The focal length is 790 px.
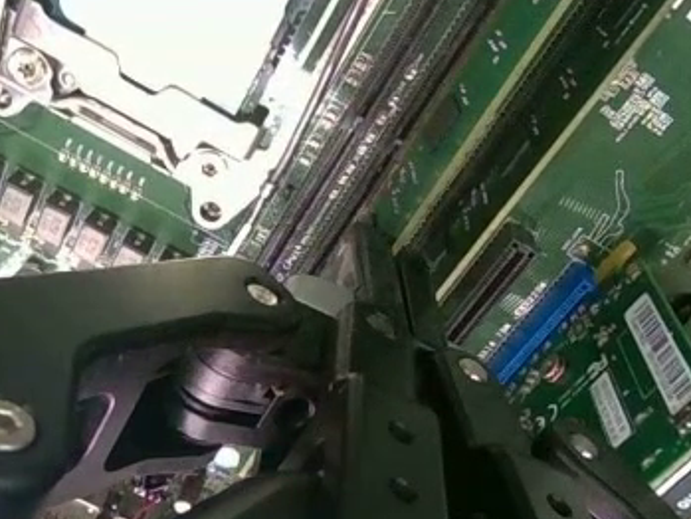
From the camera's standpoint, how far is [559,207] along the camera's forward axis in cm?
19.0

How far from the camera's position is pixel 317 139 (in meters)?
0.184

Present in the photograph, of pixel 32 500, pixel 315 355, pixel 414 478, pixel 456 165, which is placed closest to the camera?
pixel 32 500

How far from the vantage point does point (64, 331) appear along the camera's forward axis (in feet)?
0.282

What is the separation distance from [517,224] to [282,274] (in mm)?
60

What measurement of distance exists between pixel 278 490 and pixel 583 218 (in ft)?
0.422

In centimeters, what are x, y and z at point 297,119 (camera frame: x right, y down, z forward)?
(-1.1, -3.2, 18.2)

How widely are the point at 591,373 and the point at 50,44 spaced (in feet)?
0.452

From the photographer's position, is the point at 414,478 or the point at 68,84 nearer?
the point at 414,478

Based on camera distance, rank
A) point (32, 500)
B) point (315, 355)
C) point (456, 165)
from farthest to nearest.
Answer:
1. point (456, 165)
2. point (315, 355)
3. point (32, 500)

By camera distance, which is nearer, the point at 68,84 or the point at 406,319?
the point at 406,319

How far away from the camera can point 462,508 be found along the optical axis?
0.346 ft

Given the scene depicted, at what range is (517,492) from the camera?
0.096m

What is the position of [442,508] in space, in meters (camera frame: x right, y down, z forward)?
(0.011, 0.028, 0.086)

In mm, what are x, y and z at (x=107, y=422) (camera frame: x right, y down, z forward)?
(-30, 21, 99)

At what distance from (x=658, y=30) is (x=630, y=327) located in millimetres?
63

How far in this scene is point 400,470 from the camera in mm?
89

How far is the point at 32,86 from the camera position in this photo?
0.179 metres

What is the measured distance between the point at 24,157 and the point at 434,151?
10.0 cm

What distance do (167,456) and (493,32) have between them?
10.9 cm

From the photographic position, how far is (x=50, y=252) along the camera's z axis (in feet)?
0.671

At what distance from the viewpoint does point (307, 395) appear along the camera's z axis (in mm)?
118
